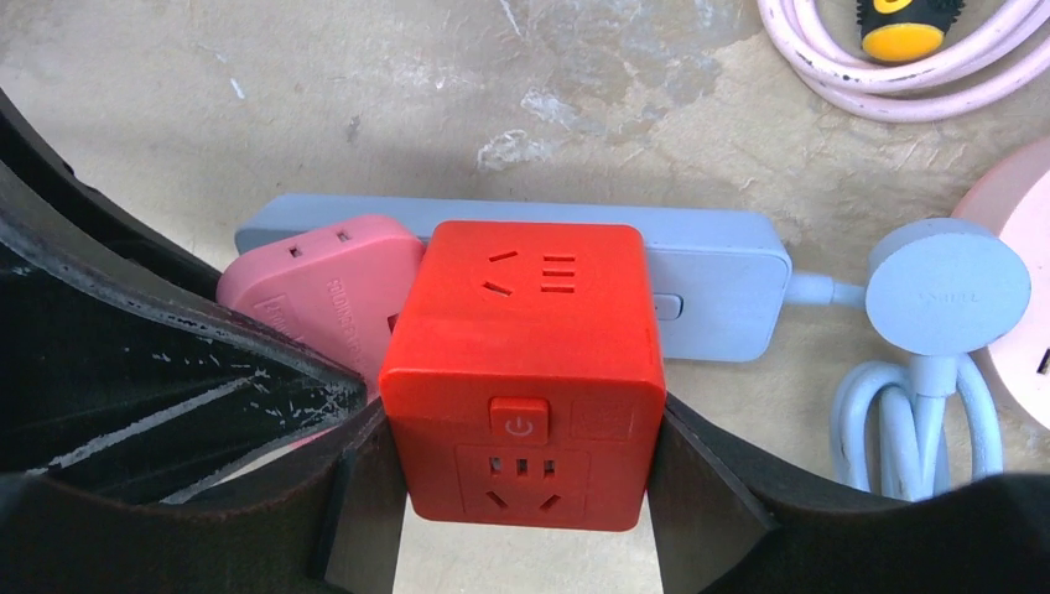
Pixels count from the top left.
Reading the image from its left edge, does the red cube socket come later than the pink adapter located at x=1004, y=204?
no

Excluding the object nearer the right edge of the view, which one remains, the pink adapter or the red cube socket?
the red cube socket

